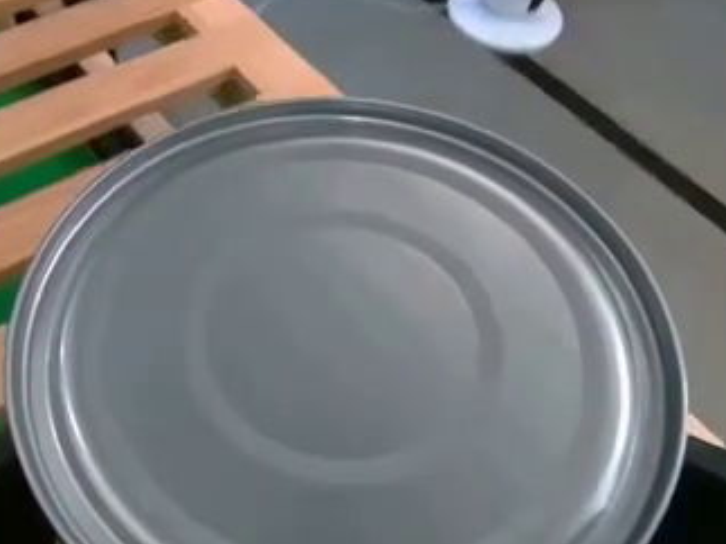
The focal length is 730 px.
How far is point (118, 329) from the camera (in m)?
0.091
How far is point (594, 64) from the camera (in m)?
1.816
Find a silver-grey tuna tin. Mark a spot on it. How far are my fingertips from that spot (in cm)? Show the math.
Where the fingertips would meet: at (337, 447), depth ≈ 10.9 cm
Silver-grey tuna tin: at (347, 390), depth ≈ 8.9 cm
Ahead = object depth − fingertip depth = 8.9 − 10.9 = -2.0 cm
Right of the fingertips ≈ -0.1 cm
Down from the fingertips ≈ -1.0 cm
Straight-line distance = √(ahead² + right² + down²) = √((-2.0)² + (-0.1)² + (-1.0)²) = 2.2 cm
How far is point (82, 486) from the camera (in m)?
0.082
